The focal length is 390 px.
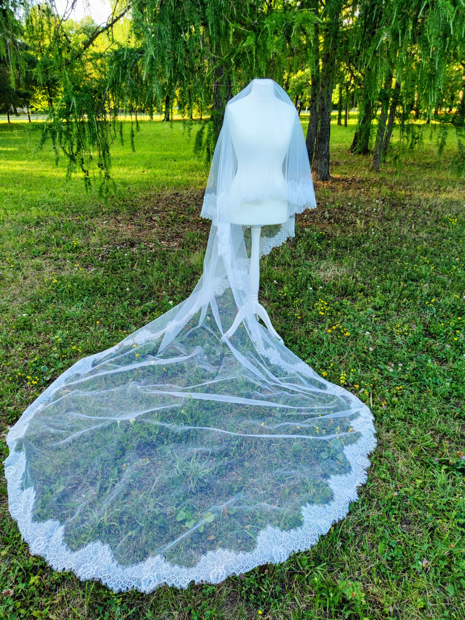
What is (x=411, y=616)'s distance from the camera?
1.63 metres

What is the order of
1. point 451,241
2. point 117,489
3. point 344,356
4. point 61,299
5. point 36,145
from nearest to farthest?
point 117,489, point 36,145, point 344,356, point 61,299, point 451,241

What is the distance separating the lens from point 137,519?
1869 mm

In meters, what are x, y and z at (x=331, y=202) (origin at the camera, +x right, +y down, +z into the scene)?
(1.74, -1.89, 6.79)

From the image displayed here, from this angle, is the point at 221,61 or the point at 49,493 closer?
the point at 49,493

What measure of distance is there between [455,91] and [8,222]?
584cm

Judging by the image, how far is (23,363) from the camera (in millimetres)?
3102

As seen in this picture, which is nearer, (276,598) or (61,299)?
(276,598)

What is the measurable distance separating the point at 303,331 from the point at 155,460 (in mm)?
1868

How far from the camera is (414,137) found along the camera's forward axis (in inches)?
114

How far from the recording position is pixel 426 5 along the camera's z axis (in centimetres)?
251

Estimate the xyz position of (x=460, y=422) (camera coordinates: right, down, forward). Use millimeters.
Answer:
(1532, 753, 2590)

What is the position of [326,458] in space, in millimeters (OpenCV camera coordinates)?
(533, 847, 2201)

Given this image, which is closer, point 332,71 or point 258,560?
point 258,560

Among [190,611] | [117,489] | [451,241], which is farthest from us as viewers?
[451,241]

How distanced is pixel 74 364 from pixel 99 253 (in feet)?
7.99

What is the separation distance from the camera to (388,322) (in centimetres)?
364

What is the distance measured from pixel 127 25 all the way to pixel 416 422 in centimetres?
396

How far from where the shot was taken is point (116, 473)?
2049mm

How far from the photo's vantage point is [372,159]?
9.44 meters

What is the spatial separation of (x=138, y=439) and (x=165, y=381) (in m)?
0.52

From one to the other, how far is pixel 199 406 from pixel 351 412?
3.25ft

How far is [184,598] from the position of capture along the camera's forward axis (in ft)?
5.52
